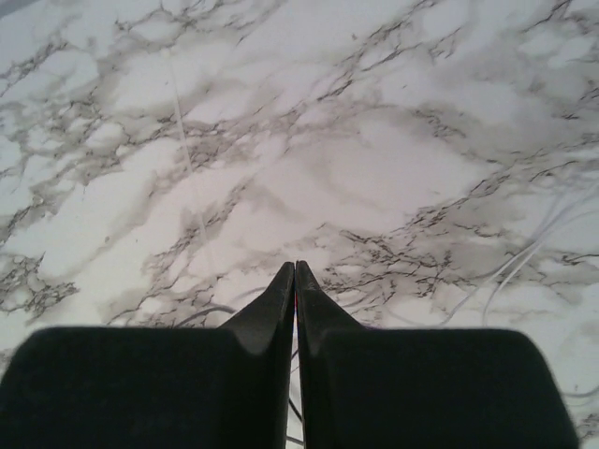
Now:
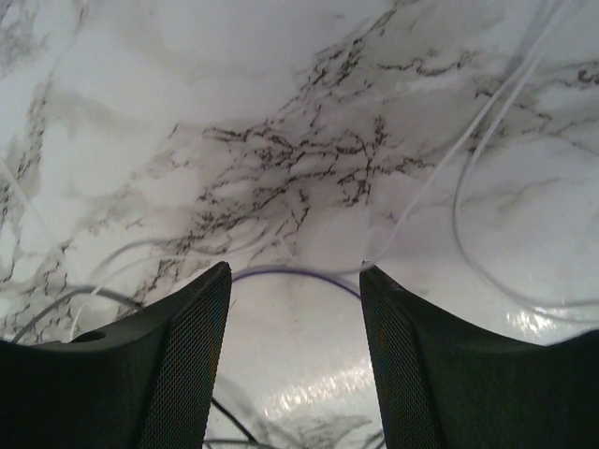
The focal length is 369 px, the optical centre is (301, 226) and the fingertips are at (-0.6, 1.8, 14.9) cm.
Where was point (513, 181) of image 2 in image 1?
[521, 306]
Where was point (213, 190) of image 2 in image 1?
[336, 266]
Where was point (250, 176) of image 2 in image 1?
[362, 264]
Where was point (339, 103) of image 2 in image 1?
[427, 237]
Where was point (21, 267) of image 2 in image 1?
[182, 282]
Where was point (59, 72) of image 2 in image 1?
[260, 175]
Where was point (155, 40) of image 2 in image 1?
[327, 175]
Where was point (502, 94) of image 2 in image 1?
[520, 256]
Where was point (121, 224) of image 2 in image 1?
[266, 271]
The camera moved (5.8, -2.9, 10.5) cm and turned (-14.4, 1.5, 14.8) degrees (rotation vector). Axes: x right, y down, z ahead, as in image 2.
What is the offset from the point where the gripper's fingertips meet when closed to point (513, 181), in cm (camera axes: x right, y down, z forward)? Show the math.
Match in image 1: (521, 306)
Lens distortion: small
Without the rotation = (521, 306) rotated by (14.4, -1.5, -14.8) degrees = (508, 156)
Disparity in y = 156 - 181 = -25 px
Pixels from centre = 156 - 226 = -70 px
Depth = (focal length × move down - pixels from centre × move ahead) / disparity = (369 × (-2.9) - (-70) × 10.5) / (-25) = (-1070.1 - (-735)) / (-25) = -335.1 / (-25) = 13.4 cm
Right of the camera = (x - centre x) × depth / focal length = (513 - 301) × 13.4 / 369 = 7.7 cm
Down from the camera = (y - centre y) × depth / focal length = (181 - 226) × 13.4 / 369 = -1.6 cm
Offset = (right, down, depth) - fingertips = (7.7, -1.6, 13.4) - (-0.6, 1.8, 14.9) = (8.3, -3.4, -1.5) cm
Would closing now pinch that exact spot? no
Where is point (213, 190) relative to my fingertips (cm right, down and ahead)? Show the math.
Match in image 1: (336, 266)
Lens distortion: small
Without the rotation = (336, 266) rotated by (14.4, -1.5, -14.8) degrees = (324, 165)
Disparity in x = 324 - 213 = 111 px
Pixels from centre = 324 - 301 = 23 px
Depth = (focal length × move right - pixels from centre × move ahead) / disparity = (369 × 5.8 - 23 × 10.5) / 111 = (2140.2 - 241.5) / 111 = 1898.7 / 111 = 17.1 cm
Right of the camera = (x - centre x) × depth / focal length = (213 - 301) × 17.1 / 369 = -4.1 cm
Down from the camera = (y - centre y) × depth / focal length = (190 - 226) × 17.1 / 369 = -1.7 cm
Offset = (right, down, depth) - fingertips = (-4.1, -1.7, 17.1) - (-0.6, 1.8, 14.9) = (-3.5, -3.5, 2.2) cm
Would closing now pinch that exact spot? no
